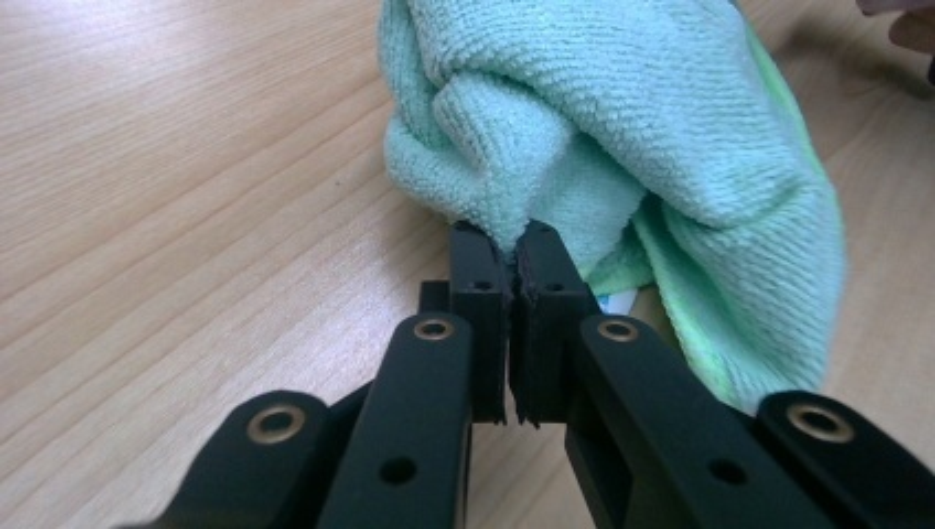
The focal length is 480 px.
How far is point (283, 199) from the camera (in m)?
0.138
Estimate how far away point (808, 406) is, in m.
0.061
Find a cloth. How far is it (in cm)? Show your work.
Position in the image: (618, 144)
Opposite edges: (431, 206), (839, 206)
Apparent span = 839 − 431 = 408 px
Physical span ≈ 8.7 cm
Depth = focal length × physical span ÷ apparent span = 480 × 8.7 ÷ 408 = 10.2 cm
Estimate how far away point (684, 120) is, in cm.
9.8
